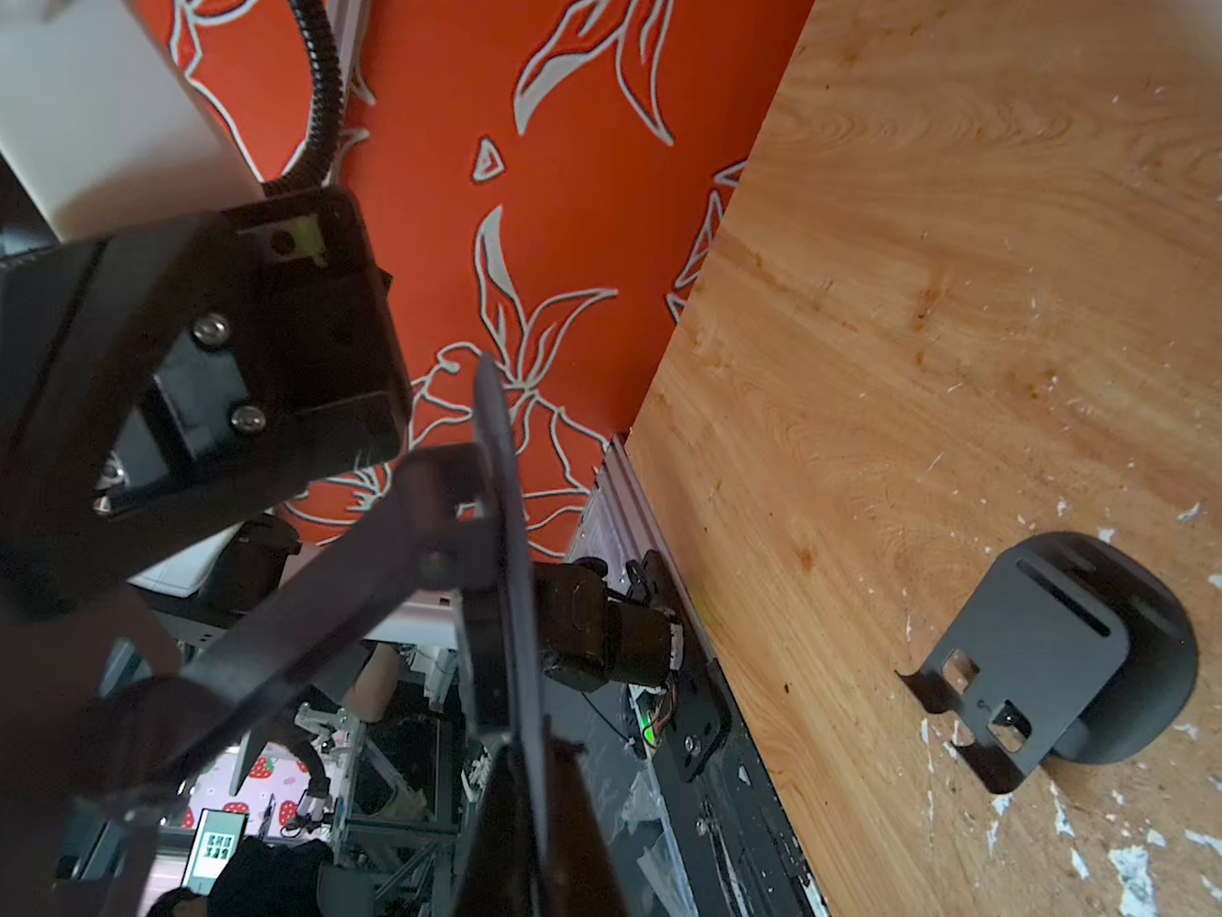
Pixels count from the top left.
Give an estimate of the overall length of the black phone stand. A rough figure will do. It's 112 millimeters long.
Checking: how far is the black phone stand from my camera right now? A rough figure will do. 249 millimeters.
